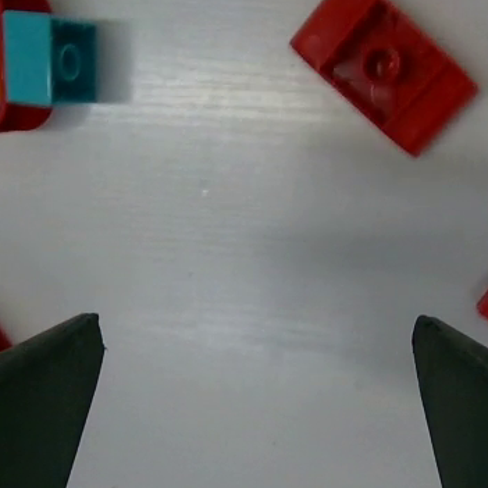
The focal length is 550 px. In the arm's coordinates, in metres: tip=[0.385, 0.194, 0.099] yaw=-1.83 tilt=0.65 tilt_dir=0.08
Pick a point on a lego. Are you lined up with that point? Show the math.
Lego: pixel (358, 41)
Going straight down, the gripper lands at: (311, 256)
Gap right in the image ≈ 0.019 m
Gap up in the image ≈ 0.081 m
Image right, in the arm's axes = (cos(yaw), sin(yaw)) = (cos(-1.83), sin(-1.83)) = (-0.256, -0.967)
Image up, in the arm's axes = (-sin(yaw), cos(yaw)) = (0.967, -0.256)
Move = gap right * image right + gap up * image up = 0.019 * (-0.256, -0.967) + 0.081 * (0.967, -0.256) = (0.073, -0.039) m
Goal = tip + move = (0.385, 0.194) + (0.073, -0.039) = (0.458, 0.155) m
Distance to move = sqrt(0.073^2 + (-0.039)^2) = 0.083 m
Lined up (within 0.02 m)? 0.083 >= 0.02, so no
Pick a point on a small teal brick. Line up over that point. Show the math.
Small teal brick: pixel (49, 50)
Going straight down, the gripper lands at: (311, 256)
Gap right in the image ≈ -0.089 m
Gap up in the image ≈ 0.079 m
Image right, in the arm's axes = (cos(yaw), sin(yaw)) = (cos(-1.83), sin(-1.83)) = (-0.256, -0.967)
Image up, in the arm's axes = (-sin(yaw), cos(yaw)) = (0.967, -0.256)
Move = gap right * image right + gap up * image up = -0.089 * (-0.256, -0.967) + 0.079 * (0.967, -0.256) = (0.099, 0.066) m
Goal = tip + move = (0.385, 0.194) + (0.099, 0.066) = (0.484, 0.260) m
Distance to move = sqrt(0.099^2 + 0.066^2) = 0.119 m
Lined up before the move (within 0.02 m)? 0.119 >= 0.02, so no
